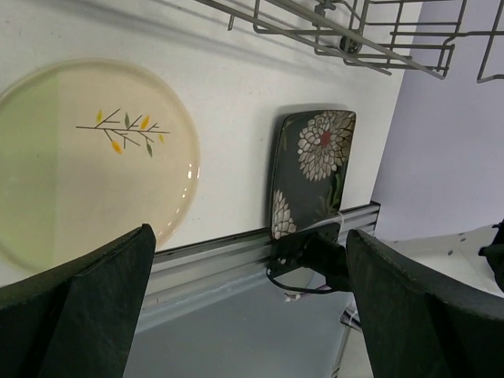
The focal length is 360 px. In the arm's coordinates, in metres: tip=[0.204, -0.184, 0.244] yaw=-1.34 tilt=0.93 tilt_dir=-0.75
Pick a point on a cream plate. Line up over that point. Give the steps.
Cream plate: pixel (84, 154)
Where the gripper would land: (52, 134)
Offset right in the image ≈ 0.023 m
Offset up in the image ≈ -0.022 m
Image right, in the arm's axes = (cos(yaw), sin(yaw)) = (cos(-1.34), sin(-1.34)) = (0.229, -0.973)
Image up, in the arm's axes = (-sin(yaw), cos(yaw)) = (0.973, 0.229)
Move = offset right × image right + offset up × image up = 0.023 × (0.229, -0.973) + (-0.022) × (0.973, 0.229) = (-0.016, -0.027) m
New position = tip + move = (0.204, -0.184) + (-0.016, -0.027) = (0.188, -0.211) m
Length of the move = √((-0.016)² + (-0.027)²) = 0.031 m
Lined up to begin with (within 0.02 m)? 0.031 ≥ 0.02, so no
